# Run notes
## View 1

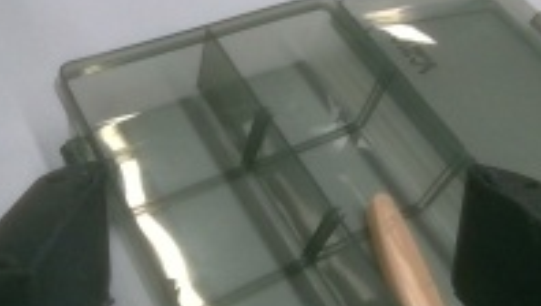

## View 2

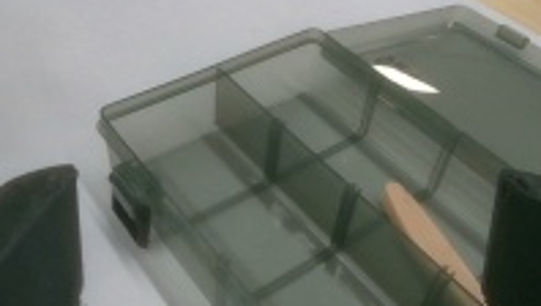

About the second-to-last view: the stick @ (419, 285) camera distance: 23.2 cm
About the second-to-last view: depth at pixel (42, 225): 7.6 cm
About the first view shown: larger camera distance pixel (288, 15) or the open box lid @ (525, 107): the open box lid @ (525, 107)
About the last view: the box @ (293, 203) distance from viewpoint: 28.1 cm
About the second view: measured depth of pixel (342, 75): 31.9 cm
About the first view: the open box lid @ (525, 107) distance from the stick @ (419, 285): 13.1 cm
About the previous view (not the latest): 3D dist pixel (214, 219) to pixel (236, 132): 4.0 cm
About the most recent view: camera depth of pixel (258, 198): 28.3 cm
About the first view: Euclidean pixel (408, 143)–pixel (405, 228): 4.1 cm
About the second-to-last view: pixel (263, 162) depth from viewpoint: 24.3 cm
